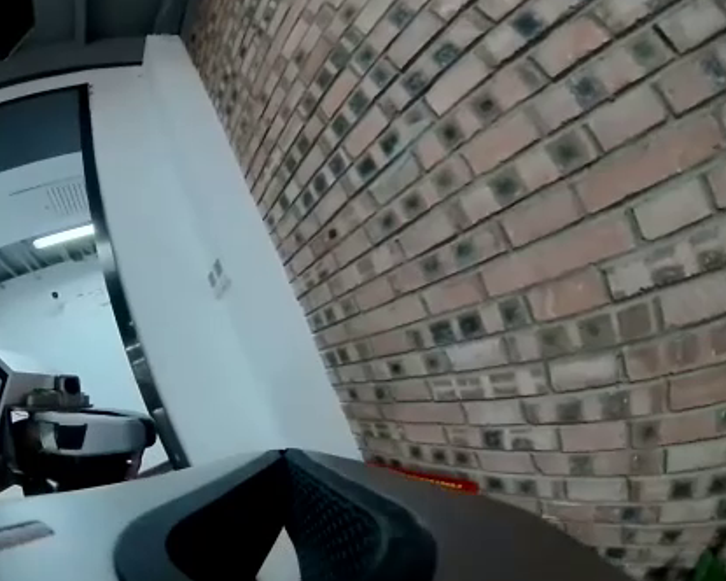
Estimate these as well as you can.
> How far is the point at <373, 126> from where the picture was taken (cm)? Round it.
The point at <373, 126> sits about 51 cm away.
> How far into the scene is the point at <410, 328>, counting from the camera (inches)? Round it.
Its depth is about 23 in.
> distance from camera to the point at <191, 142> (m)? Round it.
Somewhere near 0.84 m.
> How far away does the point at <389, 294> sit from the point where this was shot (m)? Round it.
That's 0.60 m.
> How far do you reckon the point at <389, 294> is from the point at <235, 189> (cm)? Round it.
That's roughly 68 cm.
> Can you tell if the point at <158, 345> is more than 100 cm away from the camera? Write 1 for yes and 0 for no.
0
